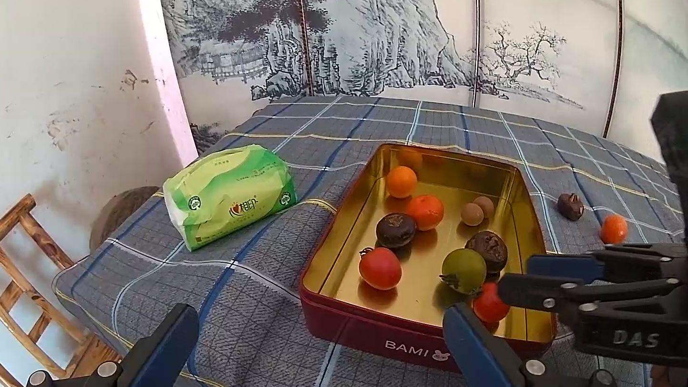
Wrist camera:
Question: Drawing a vertical divider line midway between the green packet at pixel 229,188 and the orange at pixel 400,180, which side of it is the green packet at pixel 229,188 on, left or right?
Answer: left

Question: If the camera fired its flash, would the green fruit at pixel 464,268 catch less of that light than the orange at pixel 400,180?
Answer: no

Question: Does the orange at pixel 400,180 sit sideways between the green packet at pixel 229,188 and the image's left edge?
Answer: no

Question: Suppose a depth sensor's output is colored so far things are bright and near things are dark. Which of the green fruit at pixel 464,268 or the orange at pixel 400,180 shows up brighter?
Answer: the orange

Question: Which would need the smaller protective sleeve, the dark fruit at pixel 395,229 or the green packet at pixel 229,188?
Answer: the dark fruit

